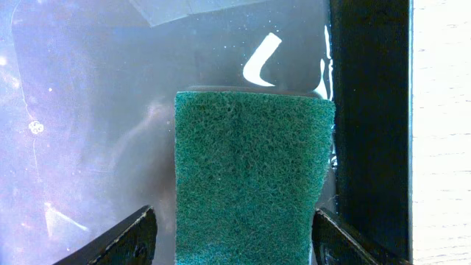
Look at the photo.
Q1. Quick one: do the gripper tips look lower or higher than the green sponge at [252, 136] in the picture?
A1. lower

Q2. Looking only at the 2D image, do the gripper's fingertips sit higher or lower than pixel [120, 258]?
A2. higher

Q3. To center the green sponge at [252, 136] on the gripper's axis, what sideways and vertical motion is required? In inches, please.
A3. right 0.3, then up 1.3

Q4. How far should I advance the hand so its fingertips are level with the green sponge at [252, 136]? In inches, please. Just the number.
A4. 0.3

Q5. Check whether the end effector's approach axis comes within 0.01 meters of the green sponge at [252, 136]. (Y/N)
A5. N

